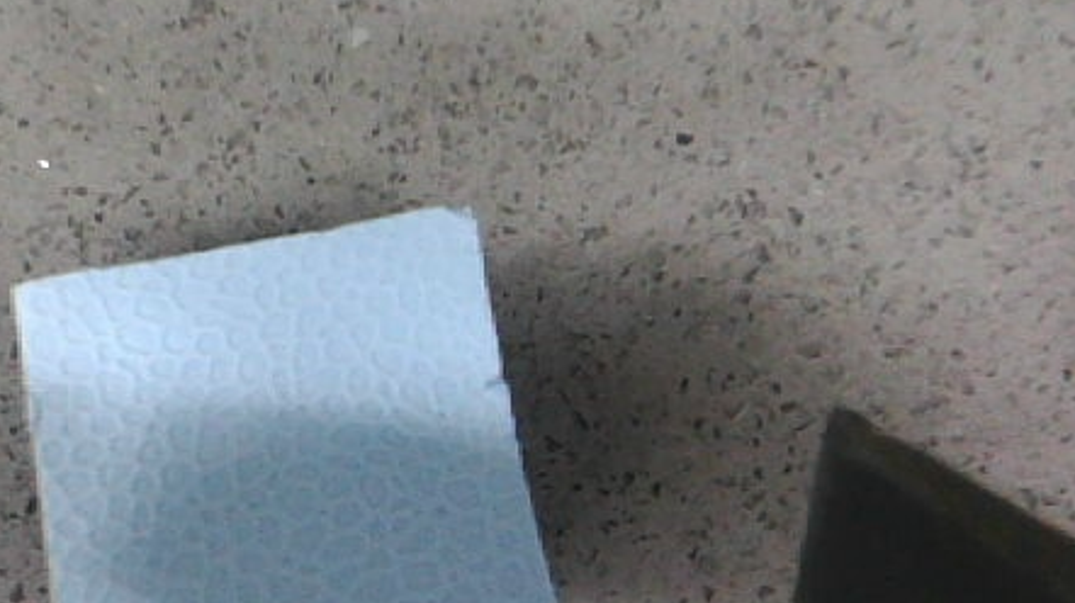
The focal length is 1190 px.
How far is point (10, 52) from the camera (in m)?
0.217
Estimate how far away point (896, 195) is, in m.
0.220
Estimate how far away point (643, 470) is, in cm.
20.8
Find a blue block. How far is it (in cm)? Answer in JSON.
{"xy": [290, 528], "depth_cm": 14.4}
